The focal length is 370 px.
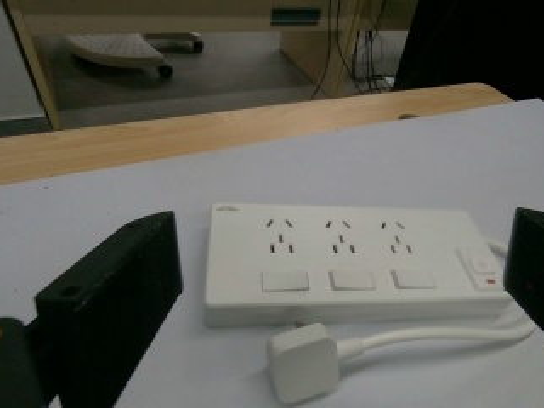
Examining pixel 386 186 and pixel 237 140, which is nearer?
pixel 386 186

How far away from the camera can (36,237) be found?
269mm

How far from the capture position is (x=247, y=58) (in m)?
2.040

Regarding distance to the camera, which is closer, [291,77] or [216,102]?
[216,102]

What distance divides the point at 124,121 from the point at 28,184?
1.280 meters

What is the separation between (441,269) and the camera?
0.830ft

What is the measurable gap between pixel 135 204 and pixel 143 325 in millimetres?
234

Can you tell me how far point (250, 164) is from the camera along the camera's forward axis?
1.164 ft

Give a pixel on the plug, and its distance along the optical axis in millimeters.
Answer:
(305, 361), 193 millimeters

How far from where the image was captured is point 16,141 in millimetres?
370

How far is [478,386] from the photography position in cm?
22.0

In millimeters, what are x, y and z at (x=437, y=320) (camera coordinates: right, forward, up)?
(117, 251, -82)

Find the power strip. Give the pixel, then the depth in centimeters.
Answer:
(344, 260), 24.9 centimeters

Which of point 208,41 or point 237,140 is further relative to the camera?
point 208,41

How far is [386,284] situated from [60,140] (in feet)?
1.104

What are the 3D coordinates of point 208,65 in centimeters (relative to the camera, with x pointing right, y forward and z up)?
(-32.2, 192.5, 71.1)

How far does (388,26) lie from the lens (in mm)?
1613

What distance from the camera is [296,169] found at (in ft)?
1.171

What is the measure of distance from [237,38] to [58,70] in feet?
3.230
